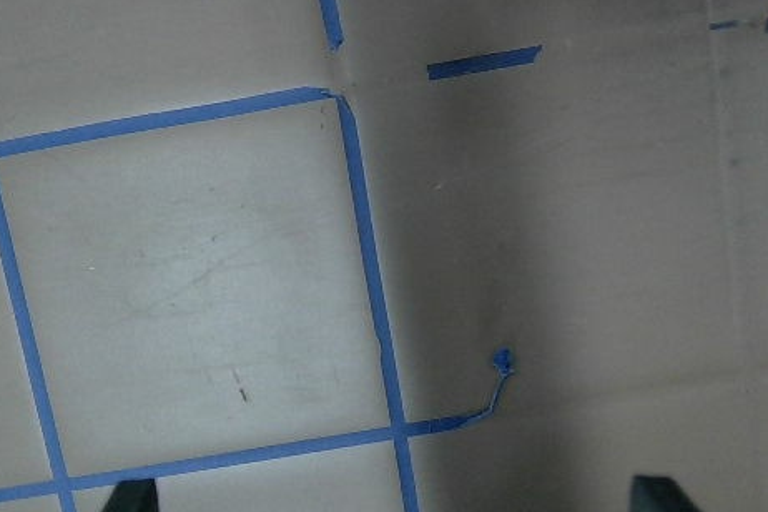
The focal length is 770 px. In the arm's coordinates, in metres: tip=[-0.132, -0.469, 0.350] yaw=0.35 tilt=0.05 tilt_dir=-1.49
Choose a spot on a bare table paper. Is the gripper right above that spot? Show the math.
Bare table paper: pixel (185, 275)
Going straight down, the gripper lands at: (364, 213)
Gap right in the image ≈ -0.121 m
Gap up in the image ≈ -0.041 m
Image right, in the arm's axes = (cos(yaw), sin(yaw)) = (cos(0.35), sin(0.35)) = (0.939, 0.343)
Image up, in the arm's axes = (-sin(yaw), cos(yaw)) = (-0.343, 0.939)
Move = gap right × image right + gap up × image up = -0.121 × (0.939, 0.343) + (-0.041) × (-0.343, 0.939) = (-0.100, -0.080) m
Goal = tip + move = (-0.132, -0.469) + (-0.100, -0.080) = (-0.232, -0.549) m
Distance to move = √((-0.100)² + (-0.080)²) = 0.128 m
Lined up (within 0.02 m)? 0.128 ≥ 0.02, so no
